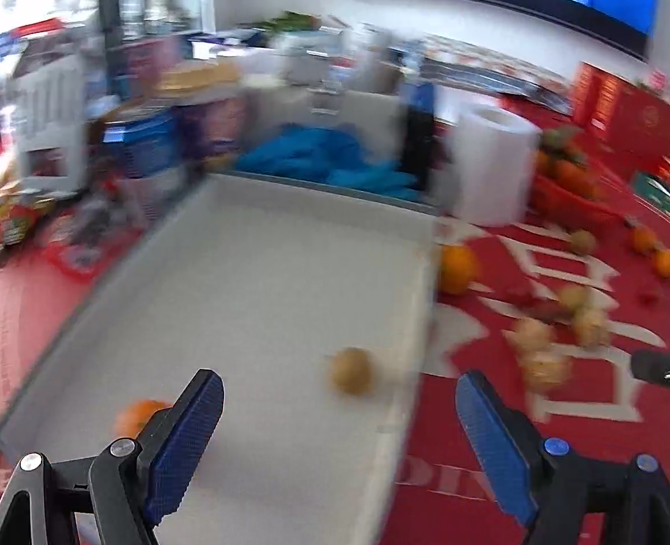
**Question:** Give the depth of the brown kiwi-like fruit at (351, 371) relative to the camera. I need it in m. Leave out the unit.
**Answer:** 0.182

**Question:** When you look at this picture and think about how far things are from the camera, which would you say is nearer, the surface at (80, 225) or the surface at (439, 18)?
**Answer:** surface at (80, 225)

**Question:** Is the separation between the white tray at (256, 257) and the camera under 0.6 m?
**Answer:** Yes

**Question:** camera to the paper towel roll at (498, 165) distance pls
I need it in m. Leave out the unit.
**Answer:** 0.273

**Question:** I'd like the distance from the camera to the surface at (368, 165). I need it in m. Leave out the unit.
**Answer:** 0.332

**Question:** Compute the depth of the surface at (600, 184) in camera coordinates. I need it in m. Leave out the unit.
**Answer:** 0.355

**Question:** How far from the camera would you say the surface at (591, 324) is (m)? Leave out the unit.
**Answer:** 0.202

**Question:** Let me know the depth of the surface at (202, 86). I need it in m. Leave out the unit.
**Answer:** 0.252

